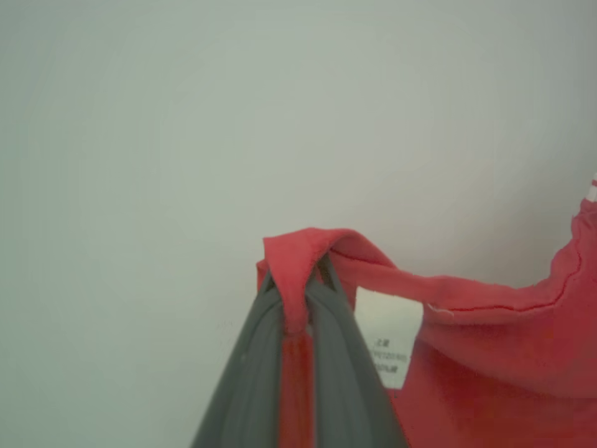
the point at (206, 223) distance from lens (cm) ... 26.2
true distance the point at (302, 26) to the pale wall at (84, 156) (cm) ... 23.9
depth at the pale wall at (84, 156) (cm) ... 25.2
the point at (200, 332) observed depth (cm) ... 26.8
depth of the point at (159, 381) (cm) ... 26.3
